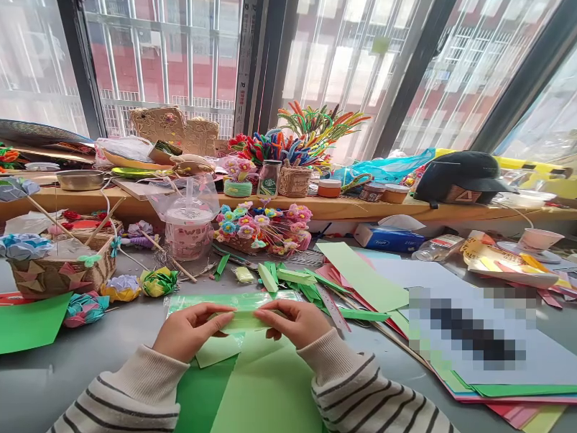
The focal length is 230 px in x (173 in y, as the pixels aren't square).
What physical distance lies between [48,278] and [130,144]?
0.598 metres

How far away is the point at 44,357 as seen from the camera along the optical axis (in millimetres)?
212

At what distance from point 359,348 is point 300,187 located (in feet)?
1.472

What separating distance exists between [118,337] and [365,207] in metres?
0.632

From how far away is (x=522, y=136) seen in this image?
1329mm

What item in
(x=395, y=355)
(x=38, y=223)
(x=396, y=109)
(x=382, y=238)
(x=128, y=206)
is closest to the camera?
(x=395, y=355)

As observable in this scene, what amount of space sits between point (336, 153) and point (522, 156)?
77.1 centimetres

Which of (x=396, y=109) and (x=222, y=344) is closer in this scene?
(x=222, y=344)

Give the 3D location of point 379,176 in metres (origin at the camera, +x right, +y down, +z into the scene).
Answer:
(0.264, -0.160, 0.752)

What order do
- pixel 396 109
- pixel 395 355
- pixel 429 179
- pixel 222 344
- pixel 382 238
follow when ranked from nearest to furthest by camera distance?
pixel 222 344 < pixel 395 355 < pixel 382 238 < pixel 429 179 < pixel 396 109

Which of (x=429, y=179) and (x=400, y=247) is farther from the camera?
(x=429, y=179)

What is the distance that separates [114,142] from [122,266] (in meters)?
0.529

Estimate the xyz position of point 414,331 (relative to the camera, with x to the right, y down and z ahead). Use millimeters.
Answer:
(195, 246, 409)

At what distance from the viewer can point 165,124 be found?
930 millimetres

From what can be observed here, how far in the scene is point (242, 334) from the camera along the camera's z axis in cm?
30.0

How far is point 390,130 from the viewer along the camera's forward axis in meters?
1.265

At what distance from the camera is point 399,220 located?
686 millimetres

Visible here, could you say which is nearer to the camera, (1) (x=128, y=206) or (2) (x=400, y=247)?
(1) (x=128, y=206)

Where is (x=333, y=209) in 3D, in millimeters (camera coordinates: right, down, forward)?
(113, -26, 645)

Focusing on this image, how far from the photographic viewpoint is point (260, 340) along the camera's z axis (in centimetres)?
29.8

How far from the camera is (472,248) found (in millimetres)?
740

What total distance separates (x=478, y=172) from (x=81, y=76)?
141.1 cm

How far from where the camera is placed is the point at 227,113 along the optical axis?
102.5 cm
